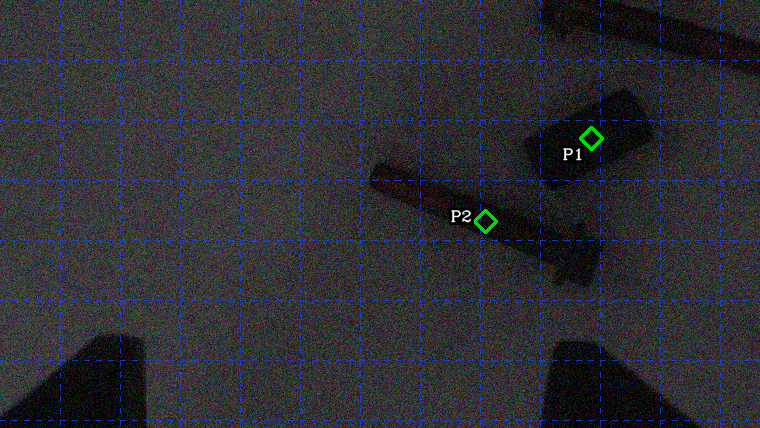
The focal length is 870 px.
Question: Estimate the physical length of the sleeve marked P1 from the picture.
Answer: 35 mm

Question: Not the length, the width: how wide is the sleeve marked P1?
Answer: 17 mm

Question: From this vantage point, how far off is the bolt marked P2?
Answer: 267 mm

